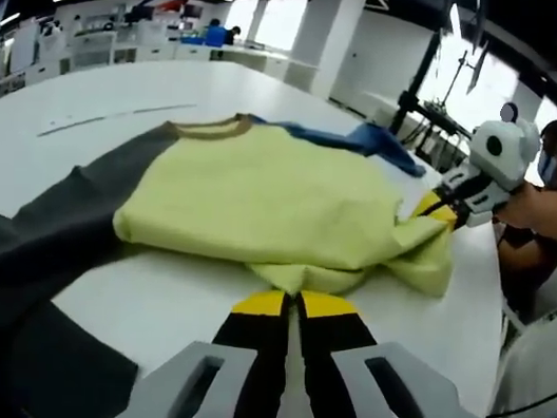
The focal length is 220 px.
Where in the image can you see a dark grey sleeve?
(41, 254)

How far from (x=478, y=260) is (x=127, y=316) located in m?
0.387

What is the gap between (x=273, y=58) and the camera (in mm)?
2402

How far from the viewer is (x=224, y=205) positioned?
6.48 inches

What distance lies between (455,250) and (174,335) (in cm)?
30.7

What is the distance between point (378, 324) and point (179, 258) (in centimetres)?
14.2

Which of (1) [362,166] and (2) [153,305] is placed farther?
(1) [362,166]

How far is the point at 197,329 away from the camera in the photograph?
10.5 centimetres

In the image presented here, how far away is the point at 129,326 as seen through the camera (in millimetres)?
91

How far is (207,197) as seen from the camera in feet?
0.555

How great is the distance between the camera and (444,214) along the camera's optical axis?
0.186 metres

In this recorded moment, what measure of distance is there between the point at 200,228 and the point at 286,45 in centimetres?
535.9

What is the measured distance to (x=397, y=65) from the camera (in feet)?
10.530

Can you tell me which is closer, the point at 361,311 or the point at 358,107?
the point at 361,311

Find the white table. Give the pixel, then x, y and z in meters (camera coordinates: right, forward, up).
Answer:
(157, 307), at (-0.070, 0.106, -0.057)

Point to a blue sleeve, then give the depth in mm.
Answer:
(368,138), 389 mm

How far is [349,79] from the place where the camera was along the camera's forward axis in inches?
157.18

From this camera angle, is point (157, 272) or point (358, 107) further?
point (358, 107)

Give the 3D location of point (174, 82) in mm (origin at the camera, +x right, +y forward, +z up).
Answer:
(-251, 426, 291)

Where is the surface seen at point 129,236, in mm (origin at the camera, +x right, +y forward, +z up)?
(-95, 118, -19)
